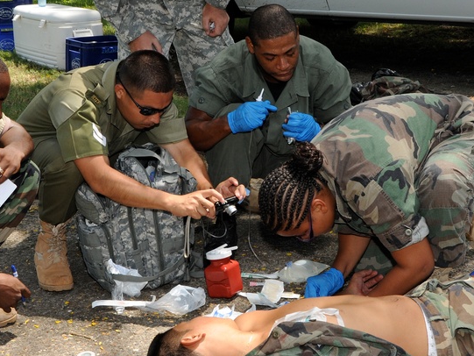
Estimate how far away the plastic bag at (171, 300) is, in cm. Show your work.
Edge pixels: (144, 310), (205, 295)
Physical size ≈ 26.7 cm
Size in the image = √((205 − 144)² + (310 − 295)²) = 63 px
Focal length ≈ 830 px
Distance = focal length × physical size / size in the image = 830 × 26.7 / 63 = 351.8 cm
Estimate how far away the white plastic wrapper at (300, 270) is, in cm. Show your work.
Edge pixels: (278, 276), (328, 265)
Physical size ≈ 23.2 cm
Size in the image = √((328 − 278)² + (276 − 265)²) = 51 px
Distance = focal length × physical size / size in the image = 830 × 23.2 / 51 = 377.6 cm
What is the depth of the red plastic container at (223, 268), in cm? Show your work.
Edge pixels: (223, 245), (223, 298)
Physical size ≈ 22.6 cm
Size in the image = 298 − 245 = 53 px
Distance = focal length × physical size / size in the image = 830 × 22.6 / 53 = 353.9 cm
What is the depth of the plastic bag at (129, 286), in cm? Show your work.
Edge pixels: (111, 259), (112, 299)
Physical size ≈ 17.0 cm
Size in the image = √((112 − 111)² + (299 − 259)²) = 40 px
Distance = focal length × physical size / size in the image = 830 × 17.0 / 40 = 352.8 cm
